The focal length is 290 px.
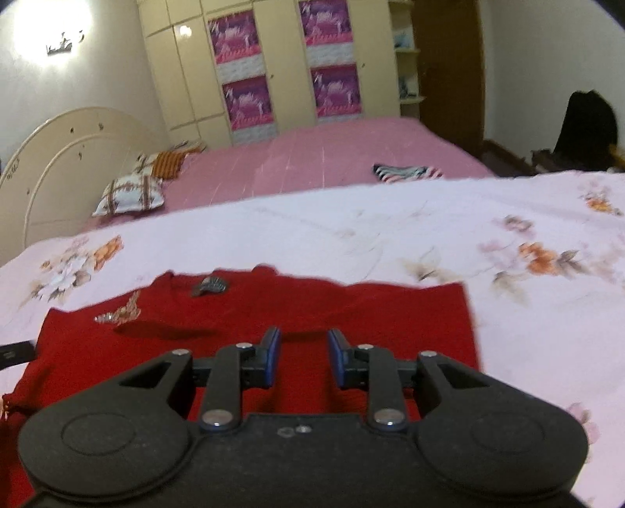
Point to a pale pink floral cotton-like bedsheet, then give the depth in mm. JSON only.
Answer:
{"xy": [351, 234], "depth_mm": 321}

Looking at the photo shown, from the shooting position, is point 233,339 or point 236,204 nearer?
point 233,339

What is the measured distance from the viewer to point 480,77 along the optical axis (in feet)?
7.001

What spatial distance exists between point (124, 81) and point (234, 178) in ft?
4.483

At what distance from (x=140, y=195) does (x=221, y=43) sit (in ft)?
5.120

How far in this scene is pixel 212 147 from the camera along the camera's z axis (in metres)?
2.340

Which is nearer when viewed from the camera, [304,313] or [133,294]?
[304,313]

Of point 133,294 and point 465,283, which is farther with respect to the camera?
point 133,294

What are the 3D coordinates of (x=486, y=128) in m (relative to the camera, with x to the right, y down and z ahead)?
(2.006, -1.529, 2.506)

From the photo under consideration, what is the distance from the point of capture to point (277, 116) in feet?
7.214

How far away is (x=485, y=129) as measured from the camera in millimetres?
2514

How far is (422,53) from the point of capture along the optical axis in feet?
6.768

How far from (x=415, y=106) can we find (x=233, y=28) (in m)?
1.828

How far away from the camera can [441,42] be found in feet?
6.400

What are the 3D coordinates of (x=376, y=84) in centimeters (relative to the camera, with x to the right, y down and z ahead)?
(58.2, -149.5, 201.5)

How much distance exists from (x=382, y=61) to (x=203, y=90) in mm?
1504

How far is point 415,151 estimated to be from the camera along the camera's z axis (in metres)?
1.139

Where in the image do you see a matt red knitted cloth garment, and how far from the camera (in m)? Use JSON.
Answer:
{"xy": [273, 312], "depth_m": 0.226}

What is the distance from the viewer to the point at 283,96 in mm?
2086
